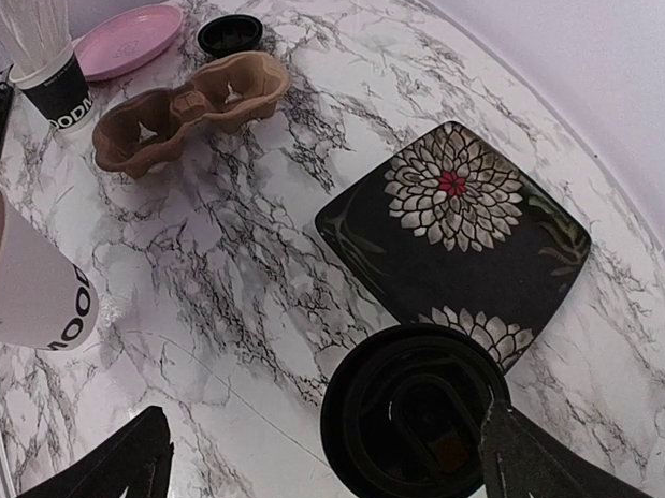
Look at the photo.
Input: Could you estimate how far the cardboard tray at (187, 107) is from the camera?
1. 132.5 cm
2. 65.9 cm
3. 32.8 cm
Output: 3
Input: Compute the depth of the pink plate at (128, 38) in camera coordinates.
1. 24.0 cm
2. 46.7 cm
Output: 2
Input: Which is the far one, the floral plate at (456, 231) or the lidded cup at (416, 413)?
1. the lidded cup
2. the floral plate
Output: 2
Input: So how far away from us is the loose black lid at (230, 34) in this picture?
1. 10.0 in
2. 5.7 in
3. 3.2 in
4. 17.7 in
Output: 4
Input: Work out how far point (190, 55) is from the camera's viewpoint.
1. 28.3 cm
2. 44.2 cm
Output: 2
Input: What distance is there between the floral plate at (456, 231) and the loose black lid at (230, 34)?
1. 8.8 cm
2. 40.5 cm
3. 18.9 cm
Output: 2
